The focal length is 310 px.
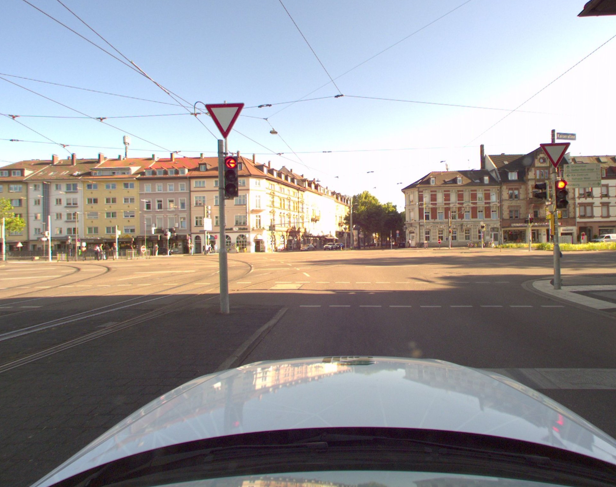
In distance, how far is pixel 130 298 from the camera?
29.0ft

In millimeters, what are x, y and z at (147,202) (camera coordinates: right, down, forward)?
(-29932, -7659, 62822)

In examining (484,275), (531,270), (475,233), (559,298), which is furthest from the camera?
(475,233)

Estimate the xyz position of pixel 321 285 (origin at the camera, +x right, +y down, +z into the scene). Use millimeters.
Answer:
(488, 1333, 10091)

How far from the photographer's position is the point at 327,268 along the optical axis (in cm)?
1588

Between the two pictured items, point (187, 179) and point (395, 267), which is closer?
point (395, 267)

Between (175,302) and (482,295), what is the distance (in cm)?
779

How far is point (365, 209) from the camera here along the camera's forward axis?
6697 centimetres

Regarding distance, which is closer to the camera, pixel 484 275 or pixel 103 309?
pixel 103 309

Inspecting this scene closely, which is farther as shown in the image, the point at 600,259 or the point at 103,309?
the point at 600,259

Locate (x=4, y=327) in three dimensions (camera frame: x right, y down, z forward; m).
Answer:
(-5.25, 1.44, 6.13)

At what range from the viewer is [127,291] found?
10157mm

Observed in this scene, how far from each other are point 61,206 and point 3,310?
69565 millimetres

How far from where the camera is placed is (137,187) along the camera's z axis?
6258 cm

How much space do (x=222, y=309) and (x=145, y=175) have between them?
212 ft

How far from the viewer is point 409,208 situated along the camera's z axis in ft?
187

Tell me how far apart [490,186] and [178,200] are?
58.2 metres

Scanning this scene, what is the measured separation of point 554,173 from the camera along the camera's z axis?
2018 inches

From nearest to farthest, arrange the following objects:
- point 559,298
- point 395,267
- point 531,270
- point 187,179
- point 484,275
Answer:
point 559,298, point 484,275, point 531,270, point 395,267, point 187,179

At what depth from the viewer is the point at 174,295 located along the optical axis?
355 inches

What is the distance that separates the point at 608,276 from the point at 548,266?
4970mm

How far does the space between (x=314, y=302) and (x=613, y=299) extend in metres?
7.04

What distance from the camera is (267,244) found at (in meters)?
61.0
